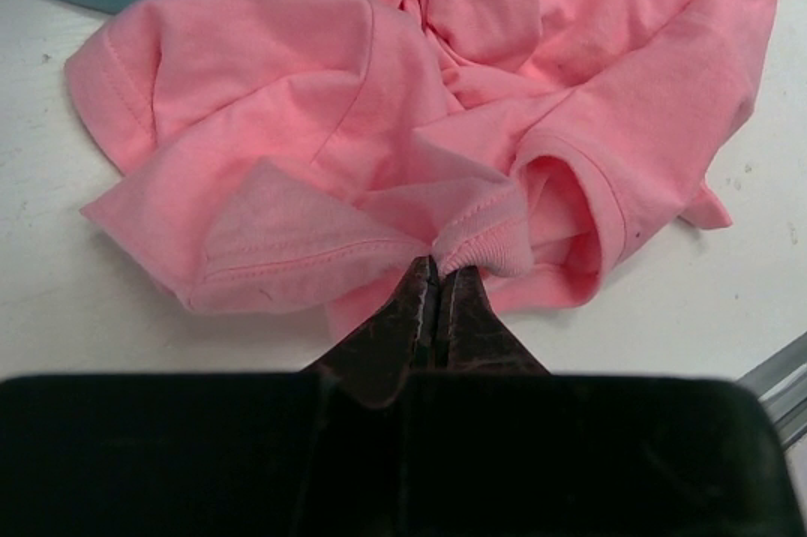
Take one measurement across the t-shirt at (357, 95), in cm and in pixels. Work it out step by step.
True size ~ 30.4 cm
Edges: (89, 133), (768, 39)
Apparent size = sqrt((768 - 89)**2 + (133 - 39)**2) = 685 px
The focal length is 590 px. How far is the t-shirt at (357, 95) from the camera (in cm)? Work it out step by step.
Distance from the camera = focal length * true size / apparent size = 590 * 30.4 / 685 = 26.2 cm
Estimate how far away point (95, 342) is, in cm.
20.3
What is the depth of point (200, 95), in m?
0.212
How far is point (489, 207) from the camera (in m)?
0.159
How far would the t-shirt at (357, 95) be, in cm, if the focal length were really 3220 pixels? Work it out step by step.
Distance from the camera = focal length * true size / apparent size = 3220 * 30.4 / 685 = 142.9 cm
